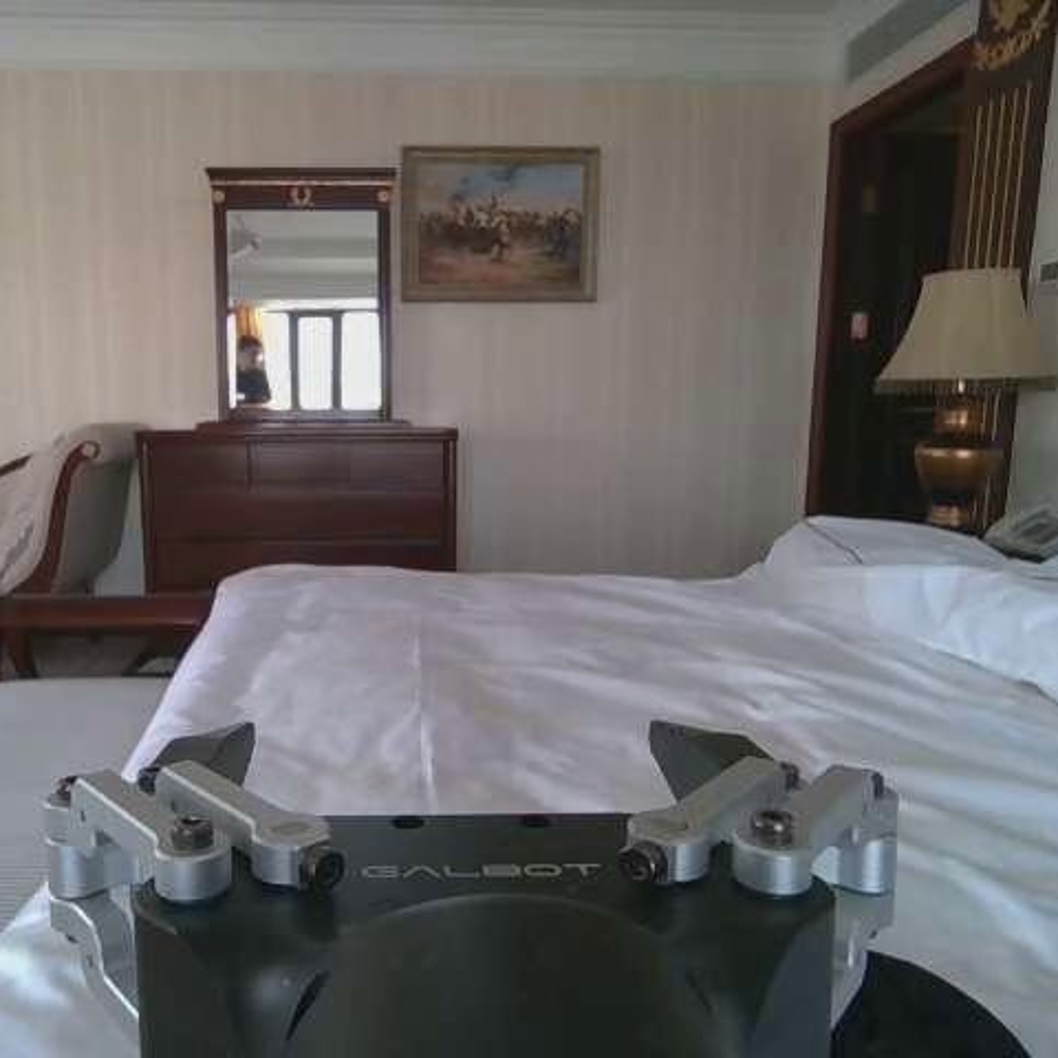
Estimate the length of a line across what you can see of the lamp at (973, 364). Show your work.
Actual size ≈ 59.0 cm
Edges: (920, 479), (1016, 271)
Apparent size = √((1016 − 920)² + (479 − 271)²) = 229 px
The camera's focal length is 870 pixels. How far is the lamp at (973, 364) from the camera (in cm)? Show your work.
Distance from the camera = focal length × actual size / apparent size = 870 × 59.0 / 229 = 224.1 cm
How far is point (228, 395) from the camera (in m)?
3.521
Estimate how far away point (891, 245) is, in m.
3.388
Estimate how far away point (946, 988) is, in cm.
44.3
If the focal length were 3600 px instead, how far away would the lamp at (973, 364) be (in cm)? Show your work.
Distance from the camera = focal length × actual size / apparent size = 3600 × 59.0 / 229 = 927.5 cm
